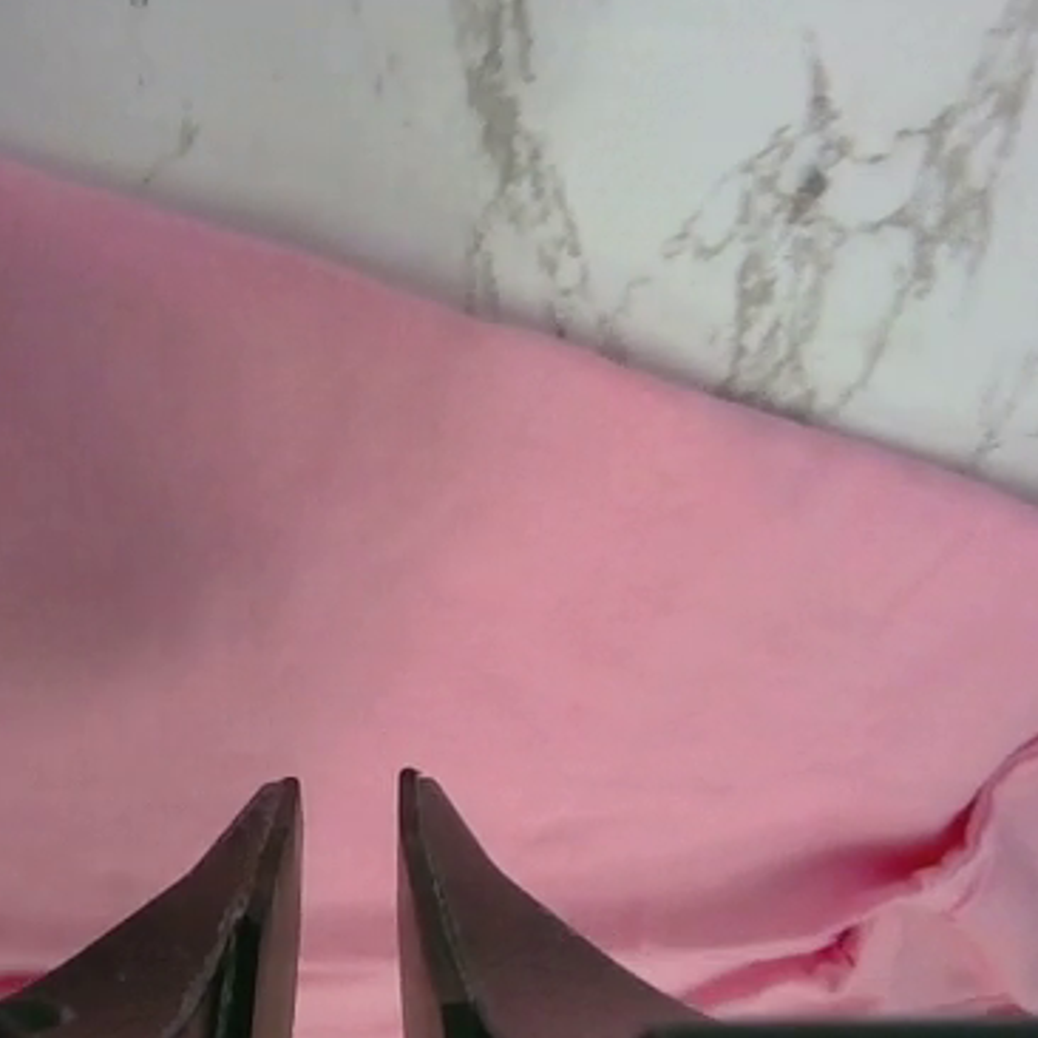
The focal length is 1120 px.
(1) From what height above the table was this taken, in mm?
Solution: 137
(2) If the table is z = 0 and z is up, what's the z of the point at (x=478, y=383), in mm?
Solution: 0
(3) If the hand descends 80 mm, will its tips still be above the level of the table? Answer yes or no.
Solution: No.
